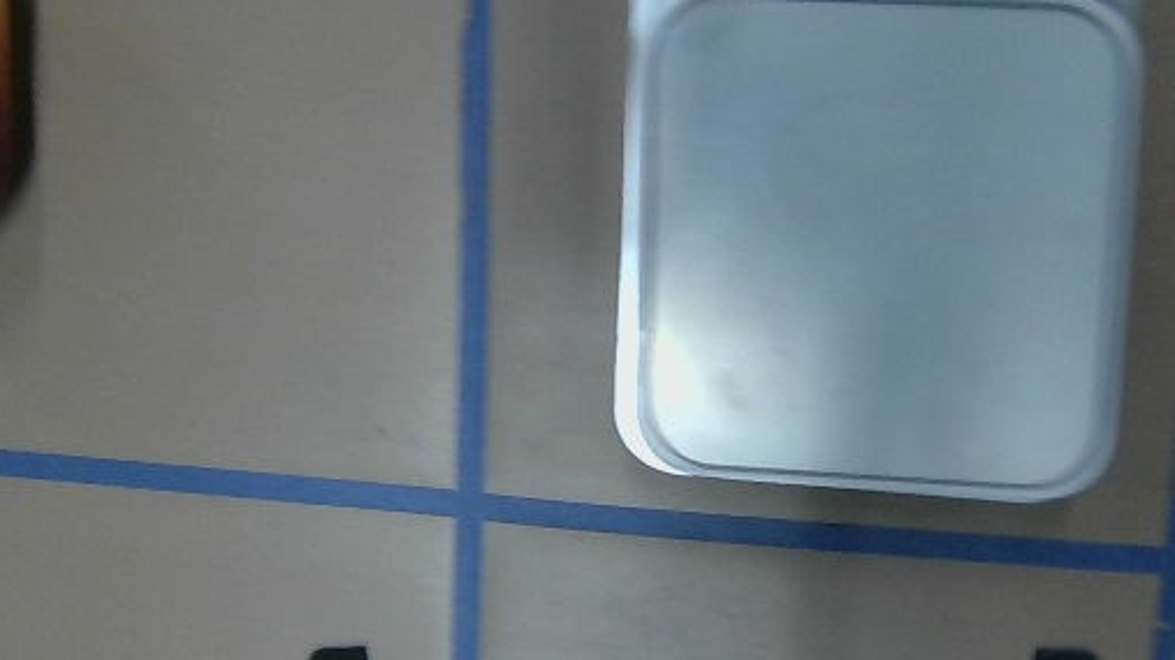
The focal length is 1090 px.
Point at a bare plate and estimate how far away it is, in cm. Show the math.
Pixel: (877, 235)
Edge pixels: (627, 227), (1127, 252)
Span in the image = sqrt((1127 - 627)^2 + (252 - 227)^2) = 501 px
Actual span ≈ 15.3 cm
Distance = focal length * actual span / span in the image = 1090 * 15.3 / 501 = 33.3 cm
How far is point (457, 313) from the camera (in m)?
0.37
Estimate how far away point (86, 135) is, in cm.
36.7
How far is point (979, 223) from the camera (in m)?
0.33
